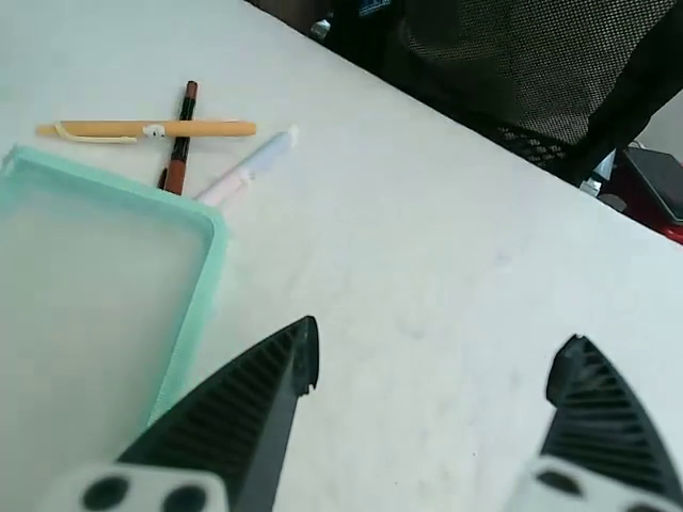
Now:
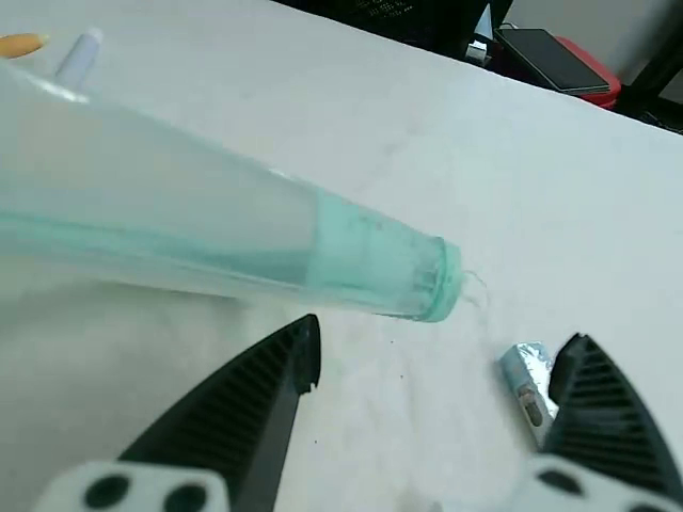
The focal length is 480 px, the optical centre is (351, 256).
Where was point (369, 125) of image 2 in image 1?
[491, 234]
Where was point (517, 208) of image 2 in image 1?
[605, 340]
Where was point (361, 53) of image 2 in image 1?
[497, 169]
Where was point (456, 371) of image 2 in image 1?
[520, 466]
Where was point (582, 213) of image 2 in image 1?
[665, 361]
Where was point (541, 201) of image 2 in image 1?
[629, 339]
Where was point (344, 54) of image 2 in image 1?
[482, 167]
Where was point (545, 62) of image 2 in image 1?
[666, 191]
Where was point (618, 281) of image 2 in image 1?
out of view
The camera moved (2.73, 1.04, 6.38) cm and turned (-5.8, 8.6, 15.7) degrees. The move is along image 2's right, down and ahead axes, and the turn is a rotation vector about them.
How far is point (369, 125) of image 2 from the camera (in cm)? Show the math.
Same point in image 1: (491, 234)
Lens distortion: small
Without the rotation = (491, 234) rotated by (5.8, -8.6, -15.7) degrees = (400, 160)
Disparity in y = 160 − 125 = 35 px
Pixels from centre = 160 − 256 = -96 px
Depth = (focal length × move down − pixels from centre × move ahead) / disparity = (480 × 1.04 − (-96) × 6.38) / 35 = (499.2 − (-612.48)) / 35 = 1111.68 / 35 = 31.8 cm
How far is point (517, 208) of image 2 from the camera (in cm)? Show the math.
Same point in image 1: (605, 340)
Lens distortion: small
Without the rotation = (605, 340) rotated by (5.8, -8.6, -15.7) degrees = (524, 230)
Disparity in y = 230 − 208 = 22 px
Pixels from centre = 230 − 256 = -26 px
Depth = (focal length × move down − pixels from centre × move ahead) / disparity = (480 × 1.04 − (-26) × 6.38) / 22 = (499.2 − (-165.88)) / 22 = 665.08 / 22 = 30.2 cm
